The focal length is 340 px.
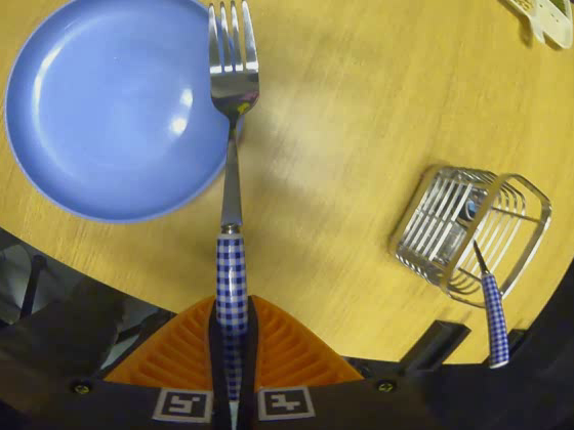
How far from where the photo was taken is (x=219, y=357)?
9.9 centimetres

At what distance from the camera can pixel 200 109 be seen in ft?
0.78

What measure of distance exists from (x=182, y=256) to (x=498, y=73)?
373 millimetres

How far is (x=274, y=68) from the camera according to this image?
246mm

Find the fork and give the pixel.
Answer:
[233,126]

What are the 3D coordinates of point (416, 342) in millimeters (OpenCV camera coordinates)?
(147, 165, 331)

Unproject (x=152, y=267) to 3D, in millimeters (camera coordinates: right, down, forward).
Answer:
(-115, 56, 273)

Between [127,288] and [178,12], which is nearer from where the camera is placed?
[178,12]

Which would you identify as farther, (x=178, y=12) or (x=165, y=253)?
(x=165, y=253)

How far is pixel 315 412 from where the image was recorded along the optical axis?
0.224 feet

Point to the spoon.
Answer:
(493, 305)

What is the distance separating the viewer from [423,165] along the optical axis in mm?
282

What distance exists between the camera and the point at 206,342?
0.11m

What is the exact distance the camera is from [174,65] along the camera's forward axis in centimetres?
22.8

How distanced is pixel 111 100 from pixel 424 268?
0.29 metres

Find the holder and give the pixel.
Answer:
[465,223]

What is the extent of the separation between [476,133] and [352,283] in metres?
0.20

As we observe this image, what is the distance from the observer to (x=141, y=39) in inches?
8.55

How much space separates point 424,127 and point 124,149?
25.9cm
